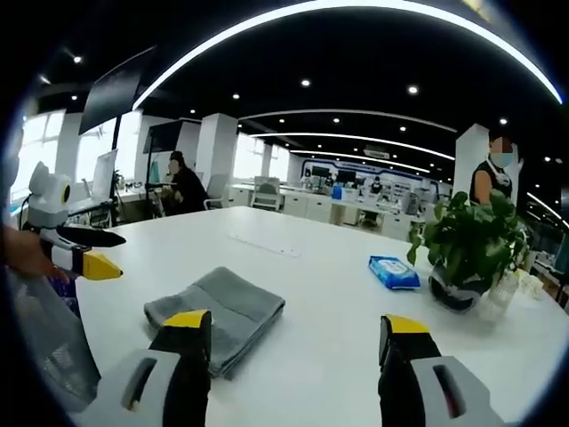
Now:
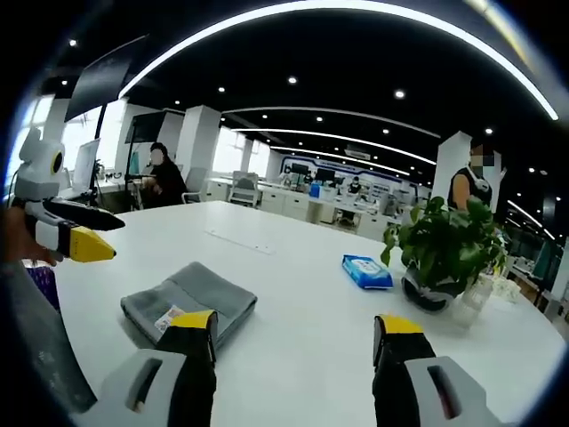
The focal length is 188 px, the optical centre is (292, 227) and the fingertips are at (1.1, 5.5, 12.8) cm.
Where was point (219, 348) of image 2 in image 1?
[246, 352]
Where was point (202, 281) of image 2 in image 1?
[228, 286]
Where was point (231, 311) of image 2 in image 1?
[258, 315]
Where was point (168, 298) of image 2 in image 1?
[193, 303]
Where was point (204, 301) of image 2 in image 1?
[229, 305]
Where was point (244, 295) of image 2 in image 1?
[272, 299]
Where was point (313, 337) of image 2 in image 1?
[341, 340]
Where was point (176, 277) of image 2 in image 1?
[202, 282]
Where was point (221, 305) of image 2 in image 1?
[248, 309]
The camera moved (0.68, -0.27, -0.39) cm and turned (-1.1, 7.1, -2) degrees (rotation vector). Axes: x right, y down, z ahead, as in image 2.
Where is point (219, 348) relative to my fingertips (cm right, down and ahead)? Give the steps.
In image 1: (246, 352)
Lens distortion: too large to triangulate
Depth by eye: about 20.7 cm
Right of the camera: about -10.2 cm
Down from the camera: about 16.8 cm
From the fingertips = (right, down, depth) - fingertips = (-10.2, 16.8, 20.7) - (1.1, 5.5, 12.8) = (-11.3, 11.3, 7.9) cm
Between the fingers? no
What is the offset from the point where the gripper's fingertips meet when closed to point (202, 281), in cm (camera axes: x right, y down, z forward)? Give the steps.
In image 1: (228, 286)
Lens distortion: too large to triangulate
Depth by eye: about 28.6 cm
Right of the camera: about -15.6 cm
Down from the camera: about 9.2 cm
From the fingertips = (right, down, depth) - fingertips = (-15.6, 9.2, 28.6) - (1.1, 5.5, 12.8) = (-16.7, 3.7, 15.8) cm
Between the fingers? no
